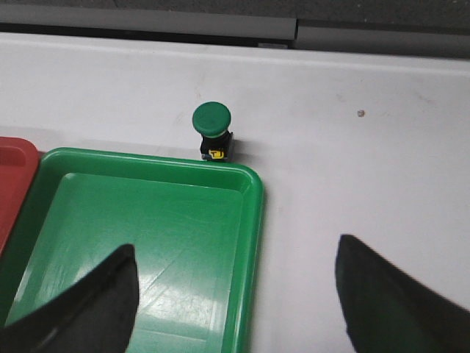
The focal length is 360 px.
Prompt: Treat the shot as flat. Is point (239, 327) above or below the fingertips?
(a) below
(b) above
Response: a

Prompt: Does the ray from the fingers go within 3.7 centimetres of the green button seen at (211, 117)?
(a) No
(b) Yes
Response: b

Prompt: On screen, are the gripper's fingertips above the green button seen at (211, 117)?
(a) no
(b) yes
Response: a

